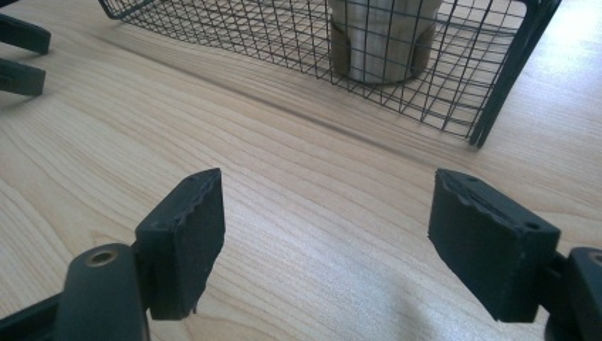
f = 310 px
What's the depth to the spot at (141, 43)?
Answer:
11.7in
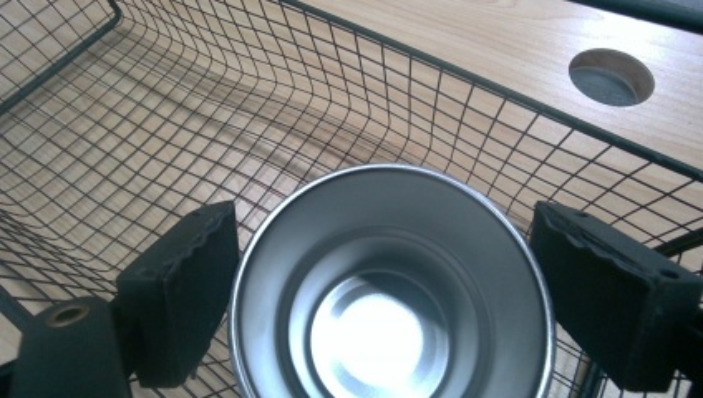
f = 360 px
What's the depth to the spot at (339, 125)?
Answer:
8.7in
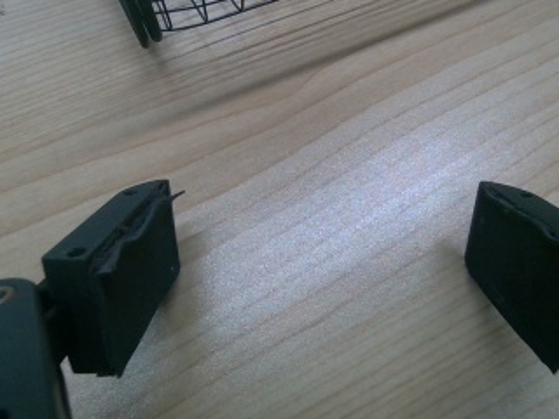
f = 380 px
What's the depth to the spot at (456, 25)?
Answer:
5.6in
